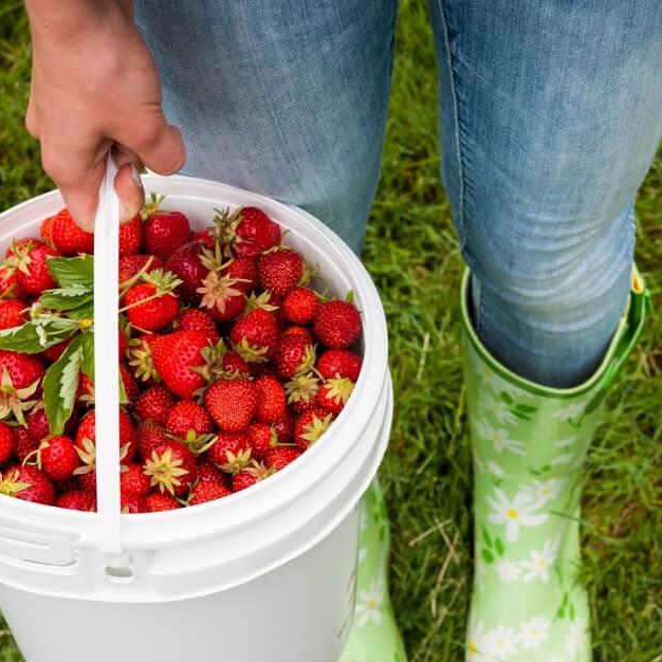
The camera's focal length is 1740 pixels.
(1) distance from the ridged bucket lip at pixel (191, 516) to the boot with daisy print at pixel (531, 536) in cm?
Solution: 39.2
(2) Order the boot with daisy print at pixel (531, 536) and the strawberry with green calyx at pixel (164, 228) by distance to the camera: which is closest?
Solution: strawberry with green calyx
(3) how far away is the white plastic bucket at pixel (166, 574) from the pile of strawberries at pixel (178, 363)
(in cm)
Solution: 12.2
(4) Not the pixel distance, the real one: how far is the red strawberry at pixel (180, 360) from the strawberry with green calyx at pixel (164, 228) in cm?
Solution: 9.4
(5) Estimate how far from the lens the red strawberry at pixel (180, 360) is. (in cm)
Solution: 90.6
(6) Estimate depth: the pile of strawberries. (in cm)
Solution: 90.7
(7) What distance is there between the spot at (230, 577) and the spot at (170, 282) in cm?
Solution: 16.9
